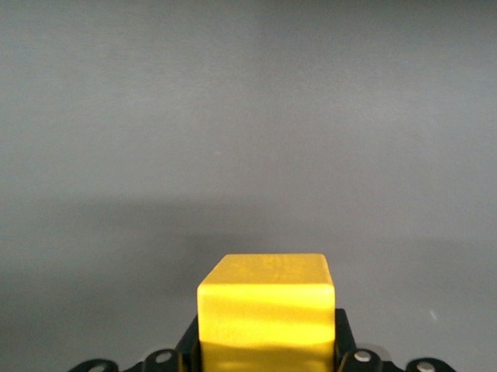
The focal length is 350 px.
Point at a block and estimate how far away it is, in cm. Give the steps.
Position in the image: (265, 305)
Opposite edges: (200, 334), (334, 332)
Apparent span = √((334 - 200)² + (334 - 332)²) = 134 px
Actual span ≈ 4.8 cm
Distance from the camera = focal length × actual span / apparent span = 350 × 4.8 / 134 = 12.5 cm
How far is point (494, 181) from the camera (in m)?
0.342
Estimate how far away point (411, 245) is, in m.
0.357
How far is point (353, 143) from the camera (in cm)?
33.6
